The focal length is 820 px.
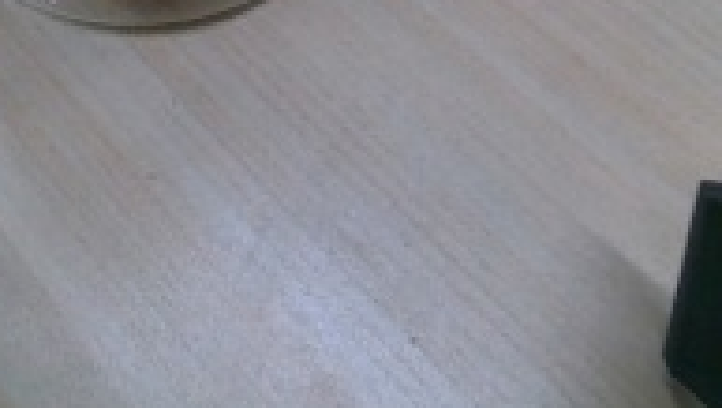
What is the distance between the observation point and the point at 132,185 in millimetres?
103

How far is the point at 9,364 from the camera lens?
9.1cm

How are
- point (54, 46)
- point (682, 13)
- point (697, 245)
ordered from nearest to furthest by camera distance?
point (697, 245) < point (54, 46) < point (682, 13)

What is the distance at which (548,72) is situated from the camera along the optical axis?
0.399 feet

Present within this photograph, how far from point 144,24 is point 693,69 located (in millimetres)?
79

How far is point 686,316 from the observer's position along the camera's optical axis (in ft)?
0.296

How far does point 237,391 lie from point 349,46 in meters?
0.051

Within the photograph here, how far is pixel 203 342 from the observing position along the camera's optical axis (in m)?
0.097

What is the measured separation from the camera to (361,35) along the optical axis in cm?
11.9

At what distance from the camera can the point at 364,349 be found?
0.100 meters

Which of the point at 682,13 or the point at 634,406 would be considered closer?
the point at 634,406

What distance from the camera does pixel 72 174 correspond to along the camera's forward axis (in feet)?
0.334

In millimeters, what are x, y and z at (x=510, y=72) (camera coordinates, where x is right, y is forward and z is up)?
(20, 120, 19)

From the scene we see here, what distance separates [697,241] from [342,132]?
0.044 metres

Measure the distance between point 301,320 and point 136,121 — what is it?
3.5 cm

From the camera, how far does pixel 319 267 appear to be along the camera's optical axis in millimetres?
103

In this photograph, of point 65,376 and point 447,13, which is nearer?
point 65,376

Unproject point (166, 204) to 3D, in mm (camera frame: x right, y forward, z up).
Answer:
(-25, 103, 0)

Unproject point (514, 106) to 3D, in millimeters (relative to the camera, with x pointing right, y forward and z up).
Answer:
(20, 118, 14)

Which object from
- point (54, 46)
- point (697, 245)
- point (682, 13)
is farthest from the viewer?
point (682, 13)
